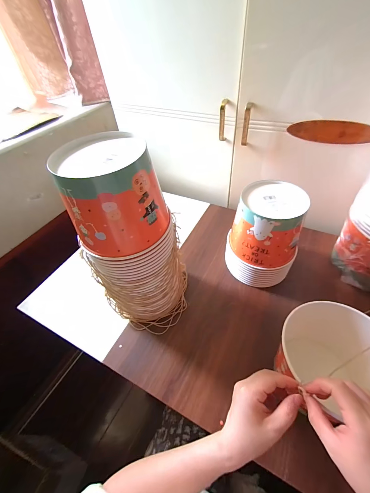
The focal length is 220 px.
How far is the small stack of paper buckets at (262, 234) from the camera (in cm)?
50.2
